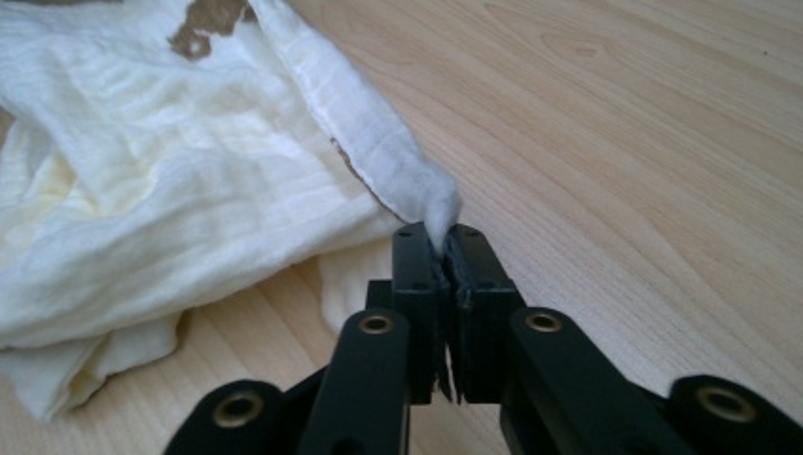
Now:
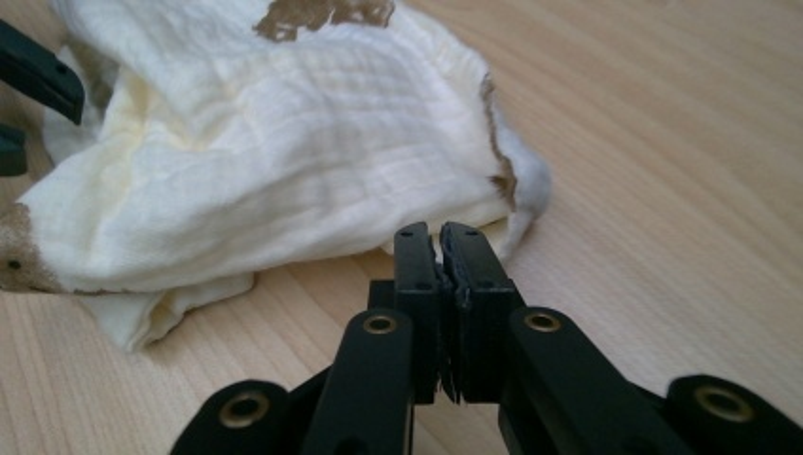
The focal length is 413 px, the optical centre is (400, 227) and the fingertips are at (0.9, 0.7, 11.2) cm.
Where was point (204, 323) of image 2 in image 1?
[134, 388]
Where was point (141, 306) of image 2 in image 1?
[59, 377]
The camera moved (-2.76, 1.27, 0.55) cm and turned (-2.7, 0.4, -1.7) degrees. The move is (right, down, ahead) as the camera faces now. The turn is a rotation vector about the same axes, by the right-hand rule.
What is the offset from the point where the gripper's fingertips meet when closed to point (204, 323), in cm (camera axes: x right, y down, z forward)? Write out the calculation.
In image 1: (134, 388)
Lens distortion: small
Corrected for the turn = (134, 388) rotated by (2.7, -0.4, 1.7) degrees = (130, 359)
Shift in x = 130 - 204 = -74 px
Pixels from centre = 130 - 400 = -270 px
Depth = (focal length × move right - pixels from centre × move ahead) / shift = (413 × (-2.76) - (-270) × 0.55) / (-74) = (-1139.88 - (-148.5)) / (-74) = -991.38 / (-74) = 13.4 cm
Right of the camera = (x - centre x) × depth / focal length = (204 - 400) × 13.4 / 413 = -6.4 cm
Down from the camera = (y - centre y) × depth / focal length = (323 - 227) × 13.4 / 413 = 3.1 cm
From the fingertips = (right, down, depth) - fingertips = (-6.4, 3.1, 13.4) - (0.9, 0.7, 11.2) = (-7.3, 2.4, 2.2) cm
If I closed now, would that point be between the fingertips? no
